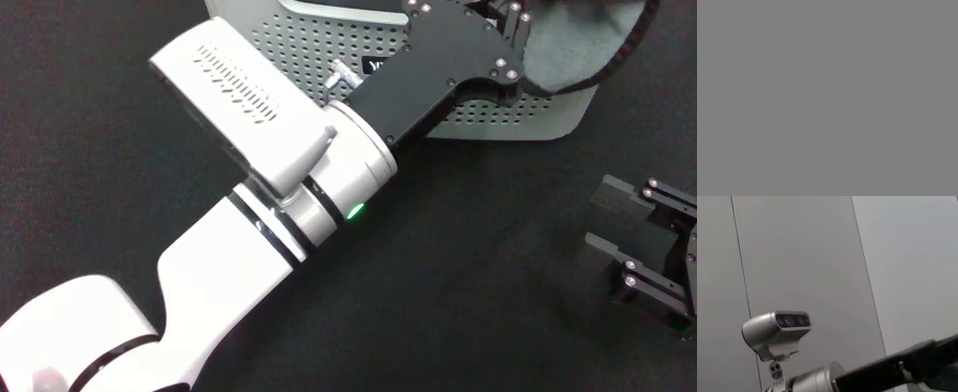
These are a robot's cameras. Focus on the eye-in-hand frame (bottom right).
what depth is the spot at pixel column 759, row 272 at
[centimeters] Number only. 84.7
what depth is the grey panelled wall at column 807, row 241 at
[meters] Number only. 0.942
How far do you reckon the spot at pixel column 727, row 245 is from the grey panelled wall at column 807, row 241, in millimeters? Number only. 239
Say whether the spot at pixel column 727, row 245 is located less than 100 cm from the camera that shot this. yep
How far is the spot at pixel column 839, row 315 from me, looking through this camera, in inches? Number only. 37.6
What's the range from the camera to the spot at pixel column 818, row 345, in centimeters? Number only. 90.2
